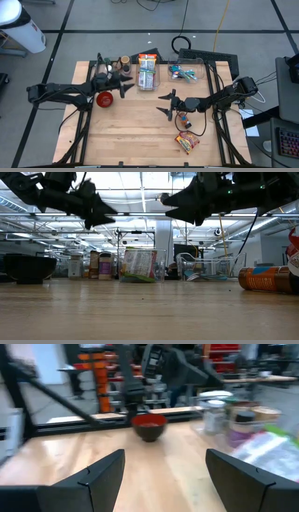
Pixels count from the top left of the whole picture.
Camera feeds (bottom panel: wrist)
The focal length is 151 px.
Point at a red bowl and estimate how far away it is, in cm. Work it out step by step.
Position in the image: (149, 427)
Edges: (133, 428), (164, 428)
Size in pixels = 164 - 133 = 31 px
Actual size ≈ 9.3 cm
Distance = focal length · actual size / size in pixels = 151 · 9.3 / 31 = 45.3 cm
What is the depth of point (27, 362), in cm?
414.4
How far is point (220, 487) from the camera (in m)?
0.088
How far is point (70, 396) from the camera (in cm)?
368.9
